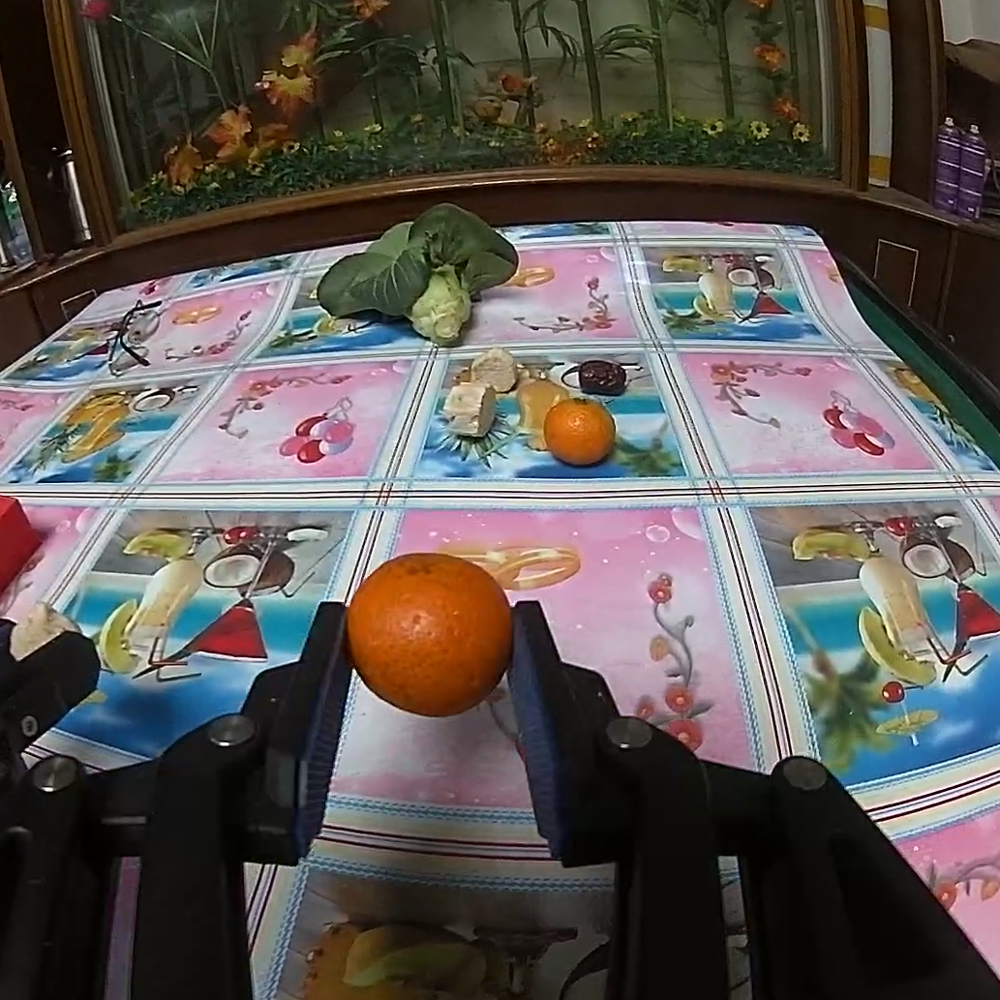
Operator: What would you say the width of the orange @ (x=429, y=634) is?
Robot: Close to 3 centimeters.
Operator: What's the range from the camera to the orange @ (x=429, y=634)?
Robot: I'd say 10 centimeters.
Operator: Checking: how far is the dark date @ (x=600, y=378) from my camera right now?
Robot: About 29 centimeters from the camera.
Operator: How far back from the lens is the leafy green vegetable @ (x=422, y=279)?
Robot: Around 36 centimeters.
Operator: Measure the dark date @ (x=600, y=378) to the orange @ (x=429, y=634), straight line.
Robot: The distance is about 23 centimeters.
